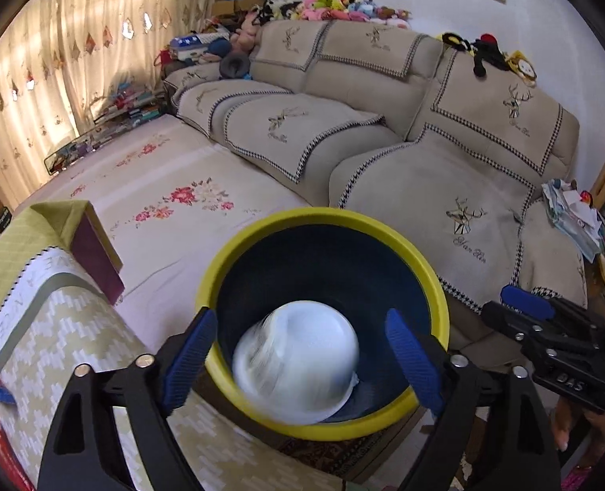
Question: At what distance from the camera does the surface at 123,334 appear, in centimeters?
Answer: around 16.0 centimeters

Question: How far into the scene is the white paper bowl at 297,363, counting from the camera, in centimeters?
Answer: around 13.2 centimeters

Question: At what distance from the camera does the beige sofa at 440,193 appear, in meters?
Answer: around 0.662 meters

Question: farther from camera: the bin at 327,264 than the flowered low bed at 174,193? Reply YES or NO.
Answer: NO

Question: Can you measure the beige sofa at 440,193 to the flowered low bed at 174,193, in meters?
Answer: around 1.102 meters

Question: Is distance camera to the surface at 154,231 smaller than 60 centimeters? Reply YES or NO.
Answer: NO

